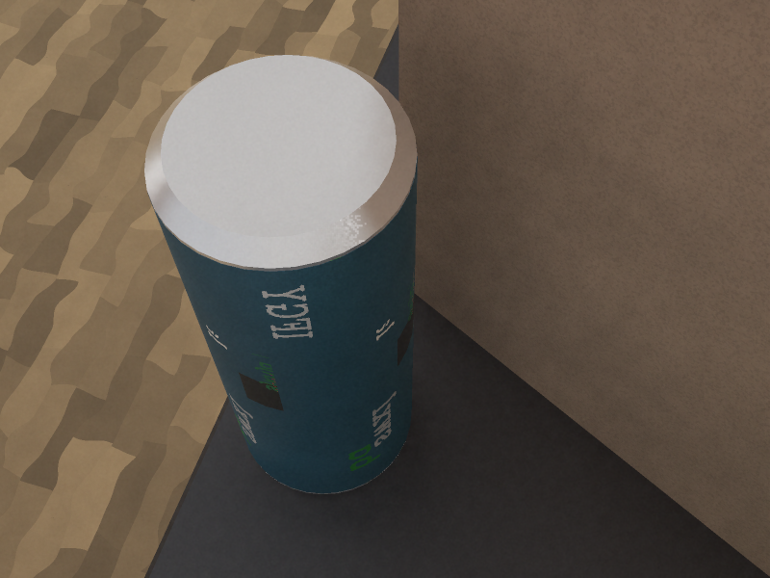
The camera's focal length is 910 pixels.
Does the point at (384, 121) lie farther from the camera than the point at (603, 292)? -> No.
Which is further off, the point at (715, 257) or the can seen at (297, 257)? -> point at (715, 257)
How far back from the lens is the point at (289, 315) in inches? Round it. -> 7
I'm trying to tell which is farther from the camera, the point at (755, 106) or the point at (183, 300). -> point at (183, 300)
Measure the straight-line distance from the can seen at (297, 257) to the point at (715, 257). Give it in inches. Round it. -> 3
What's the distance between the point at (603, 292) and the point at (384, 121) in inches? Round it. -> 3
